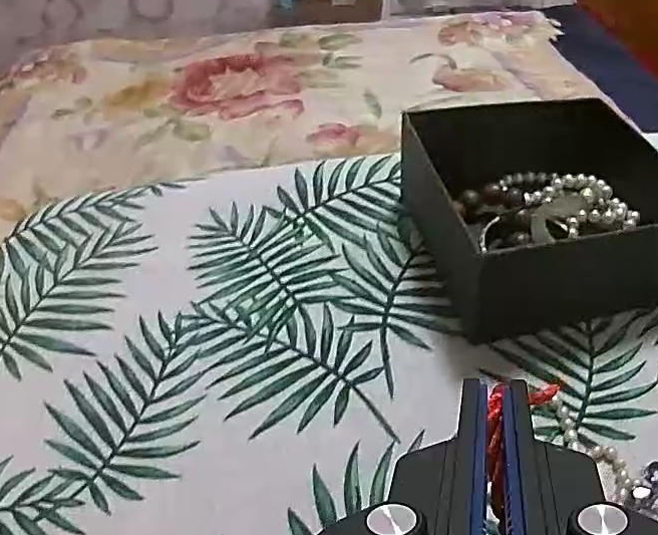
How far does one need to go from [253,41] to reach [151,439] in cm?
124.1

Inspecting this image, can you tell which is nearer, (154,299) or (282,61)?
(154,299)

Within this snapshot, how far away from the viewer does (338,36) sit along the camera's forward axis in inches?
53.09

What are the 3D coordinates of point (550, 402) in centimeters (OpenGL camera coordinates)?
(9.4, -5.9, -25.1)

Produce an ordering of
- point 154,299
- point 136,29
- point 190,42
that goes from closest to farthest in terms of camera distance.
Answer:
point 154,299, point 190,42, point 136,29

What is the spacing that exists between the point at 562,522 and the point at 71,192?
0.946 m

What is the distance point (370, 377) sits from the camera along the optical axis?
0.272 metres

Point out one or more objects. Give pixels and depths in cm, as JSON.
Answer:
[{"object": "flowered bed", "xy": [255, 85], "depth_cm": 118.3}, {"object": "black open box", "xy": [555, 215], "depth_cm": 32.0}]

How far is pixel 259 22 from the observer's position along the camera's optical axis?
205.8 centimetres

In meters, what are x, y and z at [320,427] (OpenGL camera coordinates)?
(-0.005, -0.066, -0.255)

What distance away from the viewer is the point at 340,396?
26.6 centimetres

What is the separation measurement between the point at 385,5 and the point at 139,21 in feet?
2.897

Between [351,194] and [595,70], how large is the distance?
106.4 cm

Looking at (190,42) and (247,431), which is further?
(190,42)

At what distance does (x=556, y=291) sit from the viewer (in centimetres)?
26.5

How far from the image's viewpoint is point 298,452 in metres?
0.246

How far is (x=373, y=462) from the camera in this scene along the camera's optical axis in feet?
0.787

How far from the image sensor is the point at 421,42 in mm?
1317
